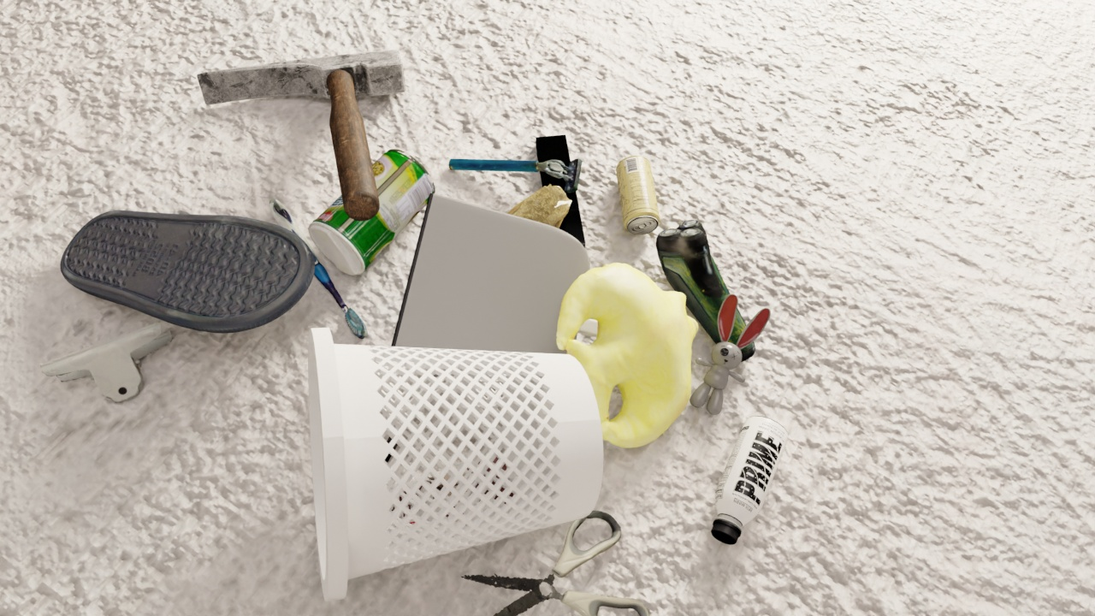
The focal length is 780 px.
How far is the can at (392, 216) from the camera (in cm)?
78.1
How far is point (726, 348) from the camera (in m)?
0.725
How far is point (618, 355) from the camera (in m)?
0.675
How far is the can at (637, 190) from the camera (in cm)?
83.9
